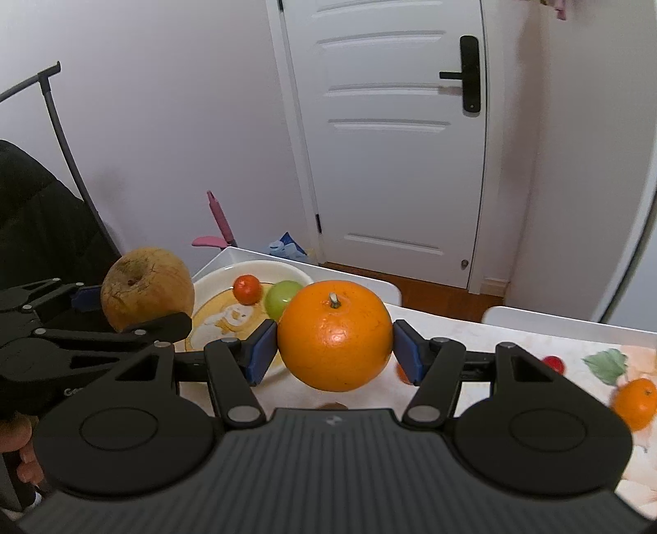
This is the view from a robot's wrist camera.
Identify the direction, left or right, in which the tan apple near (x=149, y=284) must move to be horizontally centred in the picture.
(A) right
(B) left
A

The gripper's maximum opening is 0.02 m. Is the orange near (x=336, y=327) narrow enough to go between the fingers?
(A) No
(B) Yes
A

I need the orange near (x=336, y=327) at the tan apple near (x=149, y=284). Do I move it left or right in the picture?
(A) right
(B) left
B

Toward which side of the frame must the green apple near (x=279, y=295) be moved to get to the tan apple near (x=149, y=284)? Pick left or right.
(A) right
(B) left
B

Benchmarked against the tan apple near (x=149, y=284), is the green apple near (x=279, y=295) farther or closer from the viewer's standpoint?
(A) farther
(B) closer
A

